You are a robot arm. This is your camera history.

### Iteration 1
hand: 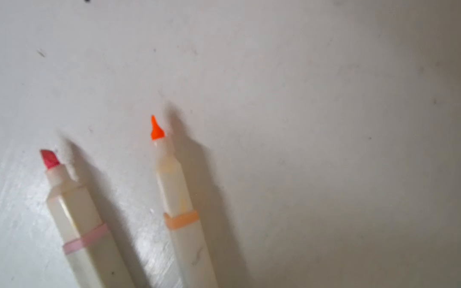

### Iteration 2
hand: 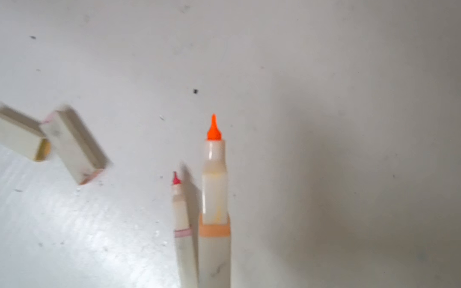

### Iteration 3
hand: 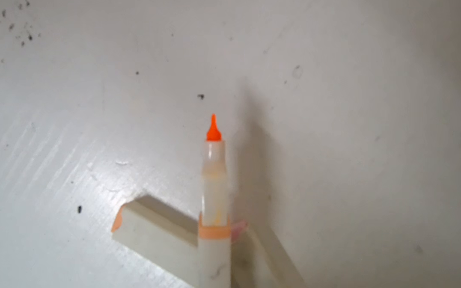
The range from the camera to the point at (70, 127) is 11 cm.
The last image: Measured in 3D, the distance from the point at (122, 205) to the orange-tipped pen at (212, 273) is 4 cm.
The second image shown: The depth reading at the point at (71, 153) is 15 cm.
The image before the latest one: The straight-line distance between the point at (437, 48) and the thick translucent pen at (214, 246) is 15 cm.
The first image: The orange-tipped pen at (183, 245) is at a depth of 8 cm.
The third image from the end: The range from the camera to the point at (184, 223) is 8 cm.
